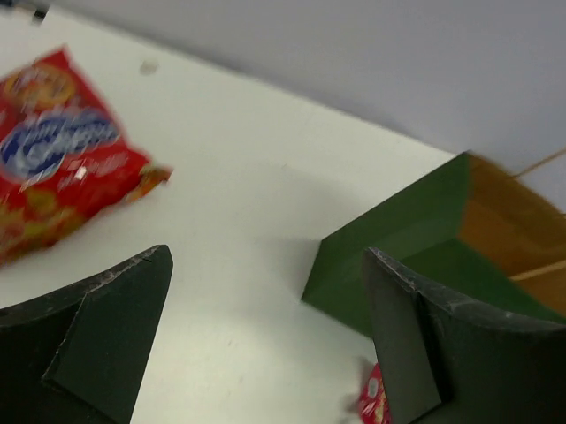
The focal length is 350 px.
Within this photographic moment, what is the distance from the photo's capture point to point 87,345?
8.7 centimetres

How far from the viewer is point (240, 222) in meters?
0.50

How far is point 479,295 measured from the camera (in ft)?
1.06

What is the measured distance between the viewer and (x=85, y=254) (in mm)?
401

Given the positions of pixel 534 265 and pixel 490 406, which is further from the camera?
pixel 534 265

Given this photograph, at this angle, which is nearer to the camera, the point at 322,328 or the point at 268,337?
the point at 268,337

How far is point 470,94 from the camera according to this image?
26.02 inches

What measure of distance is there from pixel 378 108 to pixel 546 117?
13.66 inches

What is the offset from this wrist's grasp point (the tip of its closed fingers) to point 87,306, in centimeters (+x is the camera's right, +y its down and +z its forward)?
(-4.2, 0.6, -6.2)

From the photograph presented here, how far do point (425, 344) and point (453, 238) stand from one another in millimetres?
228

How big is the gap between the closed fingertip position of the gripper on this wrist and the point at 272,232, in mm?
370

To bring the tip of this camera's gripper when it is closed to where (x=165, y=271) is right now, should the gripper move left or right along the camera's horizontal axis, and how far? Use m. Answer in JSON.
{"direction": "left", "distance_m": 0.042}

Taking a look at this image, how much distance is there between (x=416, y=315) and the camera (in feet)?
0.29

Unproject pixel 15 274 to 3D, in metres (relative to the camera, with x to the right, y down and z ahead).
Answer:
(-0.278, 0.063, 0.365)

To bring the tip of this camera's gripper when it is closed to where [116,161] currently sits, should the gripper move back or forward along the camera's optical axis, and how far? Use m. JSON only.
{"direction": "forward", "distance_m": 0.225}

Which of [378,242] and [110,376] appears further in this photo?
[378,242]

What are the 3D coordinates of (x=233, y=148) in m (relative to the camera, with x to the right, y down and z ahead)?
(-0.067, -0.106, 0.551)

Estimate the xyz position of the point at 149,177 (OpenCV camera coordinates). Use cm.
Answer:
(-15.0, -4.5, 40.9)

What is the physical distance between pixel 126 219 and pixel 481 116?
70.1 cm

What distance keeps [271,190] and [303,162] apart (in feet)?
0.30

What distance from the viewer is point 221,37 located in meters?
0.57

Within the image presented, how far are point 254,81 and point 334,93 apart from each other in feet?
0.53

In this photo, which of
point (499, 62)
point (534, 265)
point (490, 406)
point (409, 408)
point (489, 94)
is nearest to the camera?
point (490, 406)

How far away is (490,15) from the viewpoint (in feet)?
1.71

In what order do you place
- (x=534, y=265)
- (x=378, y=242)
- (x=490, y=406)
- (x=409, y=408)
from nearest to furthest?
(x=490, y=406) < (x=409, y=408) < (x=378, y=242) < (x=534, y=265)

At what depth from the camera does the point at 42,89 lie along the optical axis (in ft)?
1.25

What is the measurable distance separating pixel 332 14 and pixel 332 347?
0.50m
